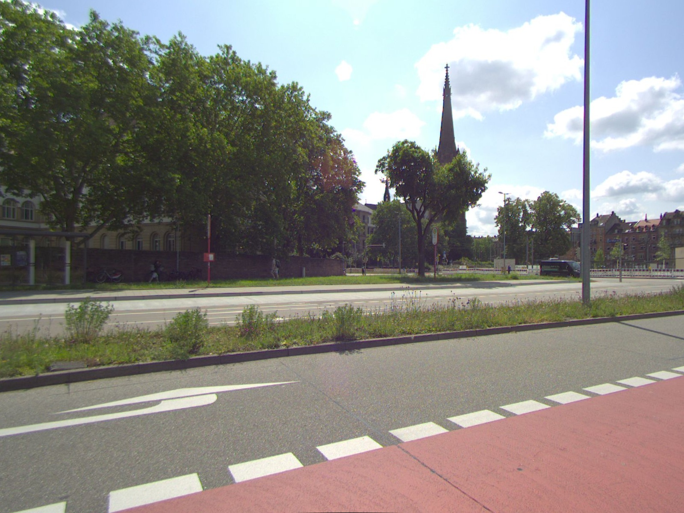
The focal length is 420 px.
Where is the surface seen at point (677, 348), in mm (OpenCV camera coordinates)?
(5775, 1518, 7099)

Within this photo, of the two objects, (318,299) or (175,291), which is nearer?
(318,299)

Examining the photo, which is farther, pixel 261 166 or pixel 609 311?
pixel 261 166

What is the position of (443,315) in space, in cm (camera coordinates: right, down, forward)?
(210, 117, 869)

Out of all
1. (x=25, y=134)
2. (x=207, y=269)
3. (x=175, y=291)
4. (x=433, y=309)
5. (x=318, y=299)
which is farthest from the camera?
(x=207, y=269)

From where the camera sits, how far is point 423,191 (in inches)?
1364

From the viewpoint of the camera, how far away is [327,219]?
143ft

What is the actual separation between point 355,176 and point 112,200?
78.8 feet

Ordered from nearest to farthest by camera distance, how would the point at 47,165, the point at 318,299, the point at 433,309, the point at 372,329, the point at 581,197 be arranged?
the point at 372,329, the point at 433,309, the point at 581,197, the point at 318,299, the point at 47,165

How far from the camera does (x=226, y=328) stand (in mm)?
7527

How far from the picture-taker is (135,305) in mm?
14875

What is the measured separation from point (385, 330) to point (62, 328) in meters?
5.19

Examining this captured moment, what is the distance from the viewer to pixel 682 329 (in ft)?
29.2

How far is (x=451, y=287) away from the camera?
23604mm

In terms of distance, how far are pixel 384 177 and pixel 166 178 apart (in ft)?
53.1

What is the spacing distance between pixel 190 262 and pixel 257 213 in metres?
7.11

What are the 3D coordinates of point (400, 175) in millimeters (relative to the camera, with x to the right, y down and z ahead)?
(4764, -6358, 34290)

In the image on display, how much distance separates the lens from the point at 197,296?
17.7 meters

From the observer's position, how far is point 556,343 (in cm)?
733

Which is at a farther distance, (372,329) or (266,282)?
(266,282)

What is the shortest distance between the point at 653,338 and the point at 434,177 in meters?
26.0

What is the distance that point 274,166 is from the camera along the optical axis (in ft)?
118

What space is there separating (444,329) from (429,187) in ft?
86.2
